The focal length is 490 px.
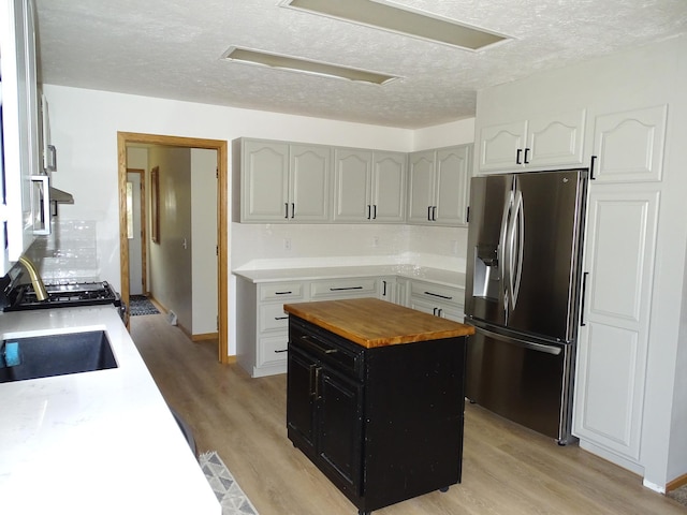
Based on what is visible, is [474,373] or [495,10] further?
[474,373]

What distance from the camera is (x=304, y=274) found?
4469 mm

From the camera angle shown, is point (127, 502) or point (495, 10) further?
point (495, 10)

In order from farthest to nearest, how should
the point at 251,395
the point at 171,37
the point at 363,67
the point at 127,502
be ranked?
the point at 251,395 → the point at 363,67 → the point at 171,37 → the point at 127,502

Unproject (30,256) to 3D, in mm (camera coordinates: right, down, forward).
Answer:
(-2259, -4, 3527)

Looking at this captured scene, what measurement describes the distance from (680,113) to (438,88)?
1.59 metres

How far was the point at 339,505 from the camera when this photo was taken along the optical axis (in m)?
2.41

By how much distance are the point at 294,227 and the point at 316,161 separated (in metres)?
0.73

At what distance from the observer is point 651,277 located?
260 cm

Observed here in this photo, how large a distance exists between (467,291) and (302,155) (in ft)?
6.40

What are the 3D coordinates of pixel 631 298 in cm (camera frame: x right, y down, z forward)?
(159, 23, 269)

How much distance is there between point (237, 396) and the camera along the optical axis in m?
3.81

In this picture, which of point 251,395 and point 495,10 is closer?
point 495,10

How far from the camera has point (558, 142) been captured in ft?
9.92

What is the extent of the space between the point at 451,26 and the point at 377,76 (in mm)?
1005

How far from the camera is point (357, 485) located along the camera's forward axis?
2260 mm

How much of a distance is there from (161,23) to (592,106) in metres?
2.41

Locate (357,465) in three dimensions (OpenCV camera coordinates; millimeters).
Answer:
(67, 959, 2256)

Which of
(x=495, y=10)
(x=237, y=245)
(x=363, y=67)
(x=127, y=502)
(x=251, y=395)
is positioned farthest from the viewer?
(x=237, y=245)

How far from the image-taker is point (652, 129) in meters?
2.56

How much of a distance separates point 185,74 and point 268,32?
107 centimetres

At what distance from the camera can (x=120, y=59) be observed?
3035 mm

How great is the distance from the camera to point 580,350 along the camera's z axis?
9.74 ft
